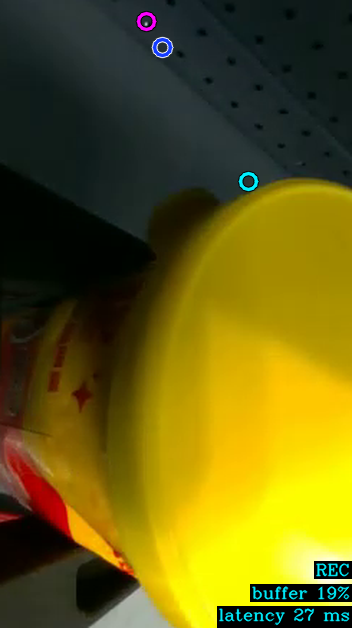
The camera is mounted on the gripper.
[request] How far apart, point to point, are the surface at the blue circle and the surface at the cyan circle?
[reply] 10.8 centimeters
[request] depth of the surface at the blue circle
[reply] 33.0 centimeters
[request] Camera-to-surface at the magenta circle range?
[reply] 31.7 centimeters
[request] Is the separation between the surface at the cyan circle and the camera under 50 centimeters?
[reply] yep
